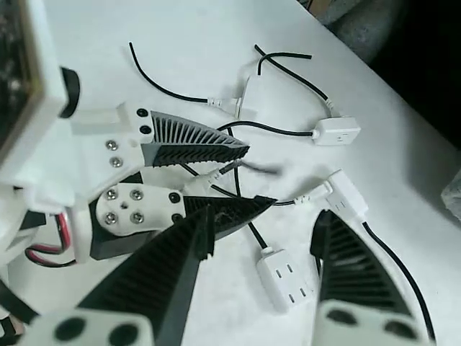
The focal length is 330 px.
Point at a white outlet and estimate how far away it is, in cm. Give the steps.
Location: (284, 277)
Edge pixels: (263, 286), (297, 269)
Apparent size = √((297 − 263)² + (286 − 269)²) = 38 px
Real size ≈ 3.4 cm
Distance from the camera = focal length × real size ÷ apparent size = 330 × 3.4 ÷ 38 = 29.5 cm
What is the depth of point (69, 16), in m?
0.421
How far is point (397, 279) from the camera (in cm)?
32.5
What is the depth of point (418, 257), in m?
0.341
